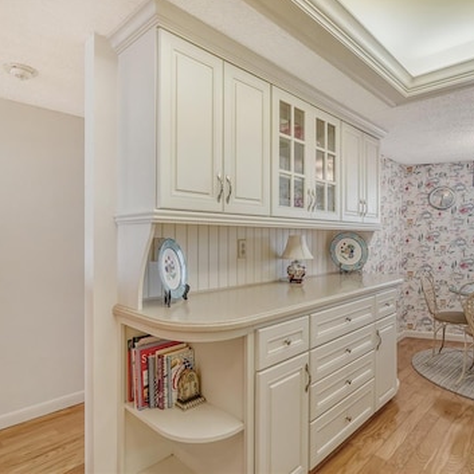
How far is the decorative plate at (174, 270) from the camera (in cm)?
181.9
